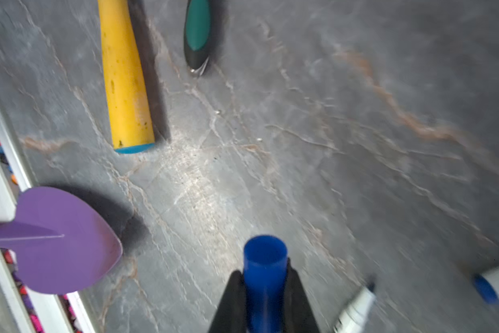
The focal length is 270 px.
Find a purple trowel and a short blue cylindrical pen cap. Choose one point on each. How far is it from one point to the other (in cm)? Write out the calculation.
Purple trowel: at (62, 240), depth ≈ 19.4 cm
Short blue cylindrical pen cap: at (263, 248), depth ≈ 8.0 cm
Difference across the image ≈ 14.9 cm
Depth difference = 19.4 − 8.0 = 11.4 cm
Distance = √(difference across the image² + depth difference²) = √(14.9² + 11.4²) = 18.8 cm
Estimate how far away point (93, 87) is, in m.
0.197
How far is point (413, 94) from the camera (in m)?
0.172
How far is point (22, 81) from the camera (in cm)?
20.3
